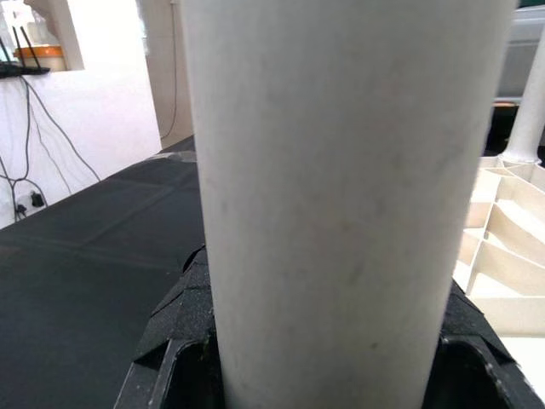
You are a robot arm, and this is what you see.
Input: Work out how far the point at x=516, y=121 is from the leg seen at x=341, y=170. I need it in m. Just the number.
Output: 0.585
Input: Work out how far the point at x=46, y=357 is from the point at x=50, y=302. I need it in m. Just the number.
Output: 0.070
Input: Work out how far the point at x=393, y=158 is from the point at x=525, y=237. I need it in m. Just the number.
Output: 0.368
Input: Work out how far the point at x=519, y=180 is from the point at x=83, y=330. I need it in m. Just the number.
Output: 0.517
Input: Can you tell how far the leg seen at x=341, y=170 is from the camera (m)? Just the number.
Output: 0.044
Input: Which of the point at x=83, y=330 and the point at x=516, y=121 is at the front, depth-wise?
Output: point at x=83, y=330
Input: Tell me how much more distant the point at x=519, y=180 is than the point at x=50, y=302. I need it in m. Just the number.
Output: 0.115
